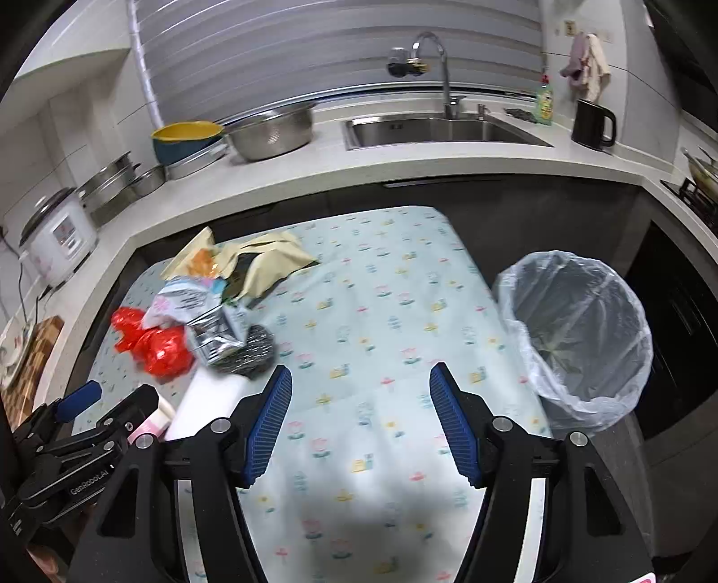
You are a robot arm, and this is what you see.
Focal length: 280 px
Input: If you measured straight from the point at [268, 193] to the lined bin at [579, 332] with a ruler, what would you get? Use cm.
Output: Roughly 64.9 centimetres.
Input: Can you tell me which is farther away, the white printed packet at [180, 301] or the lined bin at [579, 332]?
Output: Looks like the lined bin.
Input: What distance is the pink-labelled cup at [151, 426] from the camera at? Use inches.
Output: Roughly 8.2 inches.
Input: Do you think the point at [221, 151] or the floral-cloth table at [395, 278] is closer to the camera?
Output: It looks like the floral-cloth table at [395, 278] is nearer.
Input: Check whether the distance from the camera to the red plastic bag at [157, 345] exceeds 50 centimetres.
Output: no
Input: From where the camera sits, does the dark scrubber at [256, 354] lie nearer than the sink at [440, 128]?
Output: yes
